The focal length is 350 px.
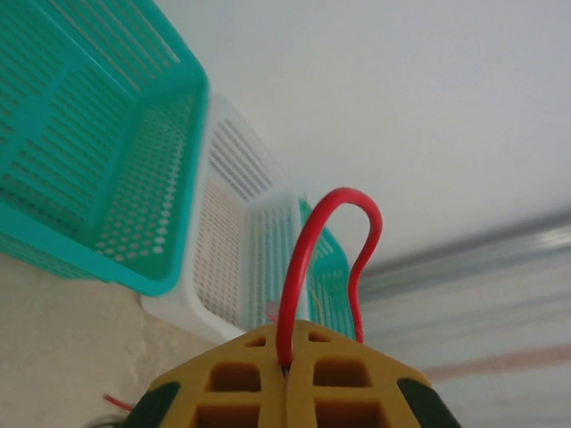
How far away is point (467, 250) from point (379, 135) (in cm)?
48.3

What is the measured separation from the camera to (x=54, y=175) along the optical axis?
341 millimetres

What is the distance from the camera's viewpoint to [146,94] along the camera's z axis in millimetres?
484

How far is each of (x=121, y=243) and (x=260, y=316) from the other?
0.268 m

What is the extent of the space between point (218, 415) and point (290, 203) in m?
0.601

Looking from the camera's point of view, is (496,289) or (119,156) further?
(496,289)

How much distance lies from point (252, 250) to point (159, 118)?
0.271 m

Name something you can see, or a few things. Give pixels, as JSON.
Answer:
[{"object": "red cable", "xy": [302, 258]}]

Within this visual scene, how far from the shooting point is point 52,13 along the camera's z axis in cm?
39.8

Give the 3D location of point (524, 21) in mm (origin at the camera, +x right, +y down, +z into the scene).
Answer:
(367, -288, 522)

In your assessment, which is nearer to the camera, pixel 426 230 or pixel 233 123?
pixel 233 123

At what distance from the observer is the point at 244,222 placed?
0.652 metres

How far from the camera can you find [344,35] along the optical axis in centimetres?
52.9

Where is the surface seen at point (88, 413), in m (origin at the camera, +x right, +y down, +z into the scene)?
(-0.168, 0.175, 0.299)

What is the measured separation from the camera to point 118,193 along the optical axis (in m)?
0.388

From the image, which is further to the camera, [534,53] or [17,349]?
[534,53]

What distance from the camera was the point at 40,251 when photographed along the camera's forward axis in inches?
8.23

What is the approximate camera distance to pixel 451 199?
0.824m
